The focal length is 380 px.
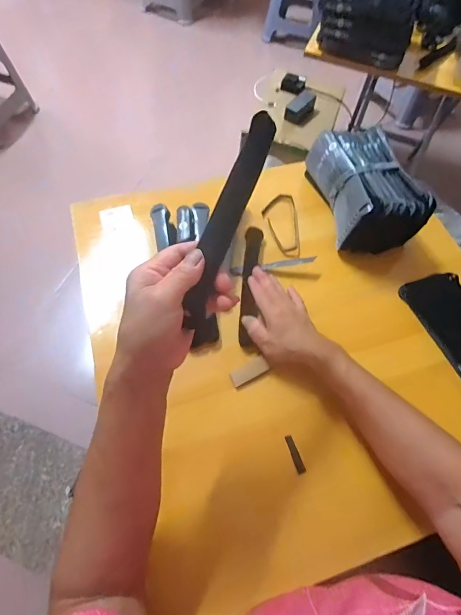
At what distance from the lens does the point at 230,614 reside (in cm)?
36.4

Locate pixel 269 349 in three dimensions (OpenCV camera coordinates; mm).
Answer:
(48, 53, 473)

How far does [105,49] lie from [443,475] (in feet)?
8.72

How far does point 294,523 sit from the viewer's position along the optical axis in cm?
41.4

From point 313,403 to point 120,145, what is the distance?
1.46m

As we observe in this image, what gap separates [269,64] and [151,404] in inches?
93.38

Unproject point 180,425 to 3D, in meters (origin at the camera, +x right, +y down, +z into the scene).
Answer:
(-0.058, 0.137, 0.435)

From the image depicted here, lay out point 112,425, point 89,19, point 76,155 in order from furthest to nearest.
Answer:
point 89,19, point 76,155, point 112,425

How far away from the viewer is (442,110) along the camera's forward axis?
1.11 m

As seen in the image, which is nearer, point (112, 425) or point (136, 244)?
point (112, 425)

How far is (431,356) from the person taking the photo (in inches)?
20.46

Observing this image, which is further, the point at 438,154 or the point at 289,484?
the point at 438,154

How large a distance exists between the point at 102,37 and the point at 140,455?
8.539ft

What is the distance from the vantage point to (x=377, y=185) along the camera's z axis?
54.7cm

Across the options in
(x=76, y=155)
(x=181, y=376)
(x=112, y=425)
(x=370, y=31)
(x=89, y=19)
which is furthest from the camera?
(x=89, y=19)

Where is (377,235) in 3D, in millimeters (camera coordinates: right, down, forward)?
(214, -105, 548)

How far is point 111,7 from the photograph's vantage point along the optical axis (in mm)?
2077

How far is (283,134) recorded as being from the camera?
47.61 inches

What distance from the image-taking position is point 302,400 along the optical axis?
1.539 feet

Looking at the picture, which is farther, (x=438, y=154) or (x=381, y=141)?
(x=438, y=154)

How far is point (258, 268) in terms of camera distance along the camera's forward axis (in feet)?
1.77

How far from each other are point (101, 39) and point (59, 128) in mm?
1110

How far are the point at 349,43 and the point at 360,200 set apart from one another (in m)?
0.54
